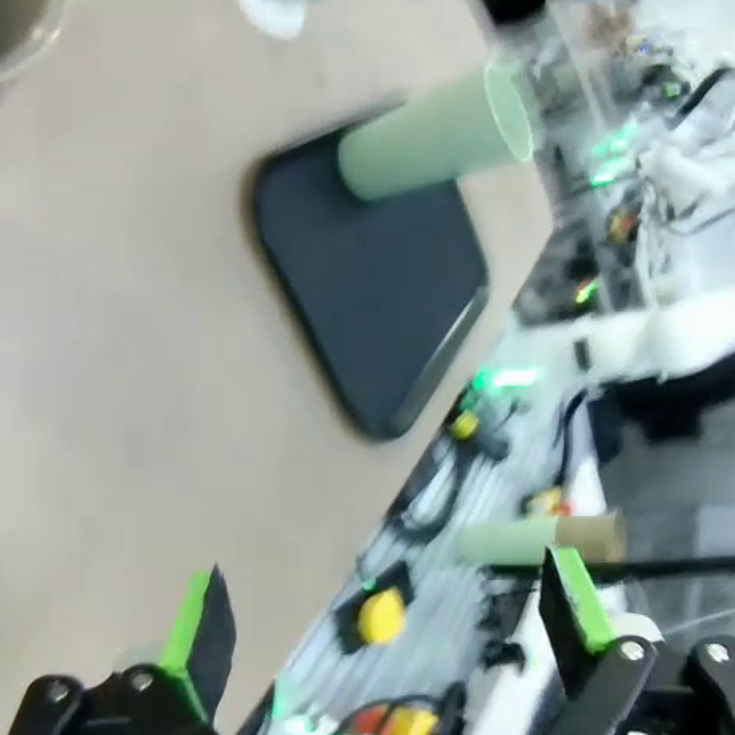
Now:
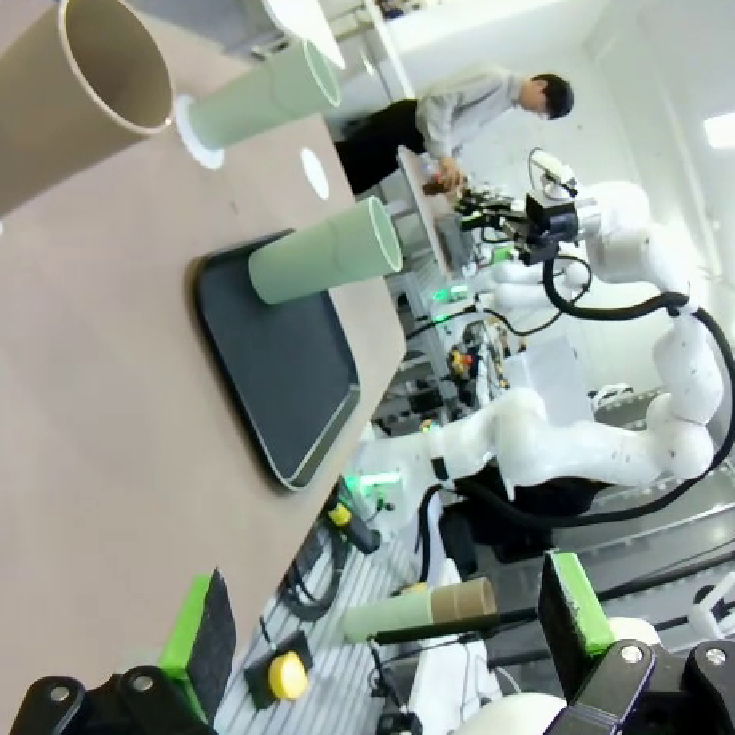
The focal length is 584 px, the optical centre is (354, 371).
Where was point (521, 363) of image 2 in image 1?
[683, 234]
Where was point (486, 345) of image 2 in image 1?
[647, 208]
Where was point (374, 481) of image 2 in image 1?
[507, 383]
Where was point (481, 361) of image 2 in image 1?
[642, 226]
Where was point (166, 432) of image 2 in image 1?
[207, 398]
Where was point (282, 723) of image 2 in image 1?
[371, 662]
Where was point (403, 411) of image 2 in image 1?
[558, 274]
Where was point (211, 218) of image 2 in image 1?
[285, 99]
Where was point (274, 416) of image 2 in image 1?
[368, 345]
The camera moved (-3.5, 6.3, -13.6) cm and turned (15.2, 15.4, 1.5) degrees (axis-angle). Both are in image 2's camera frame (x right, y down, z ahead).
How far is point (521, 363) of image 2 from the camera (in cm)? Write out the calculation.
Match in image 1: (683, 234)
Lens distortion: too large to triangulate
Depth by eye ≈ 265.2 cm
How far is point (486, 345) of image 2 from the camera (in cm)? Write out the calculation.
Match in image 1: (647, 208)
Lens distortion: too large to triangulate
Depth by eye ≈ 289.0 cm
